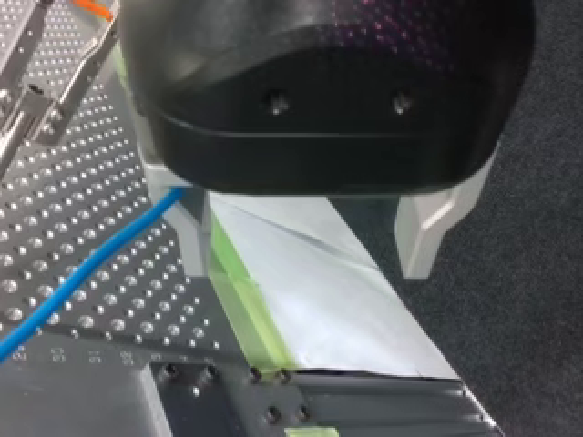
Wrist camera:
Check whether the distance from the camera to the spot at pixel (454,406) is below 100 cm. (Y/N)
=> Y
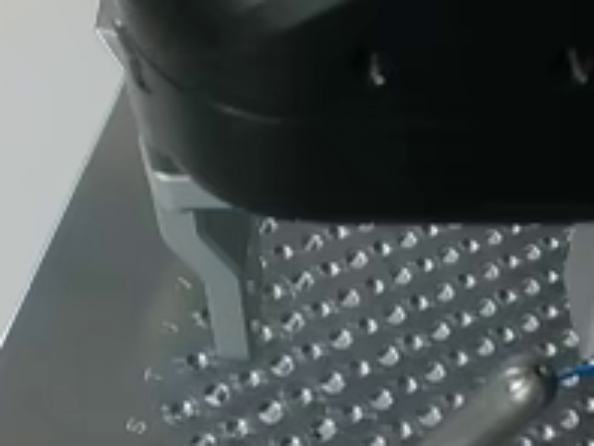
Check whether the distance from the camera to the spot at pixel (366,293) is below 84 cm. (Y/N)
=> Y
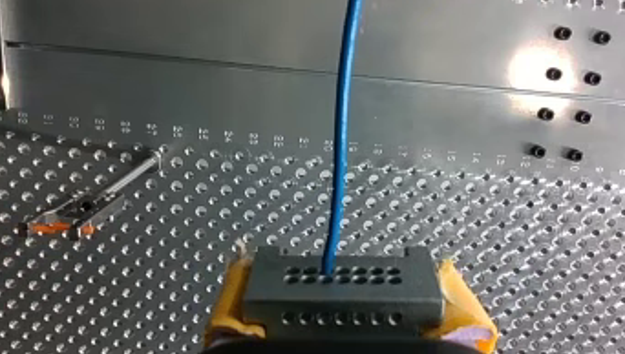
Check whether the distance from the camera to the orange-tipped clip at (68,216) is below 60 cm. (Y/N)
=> Y
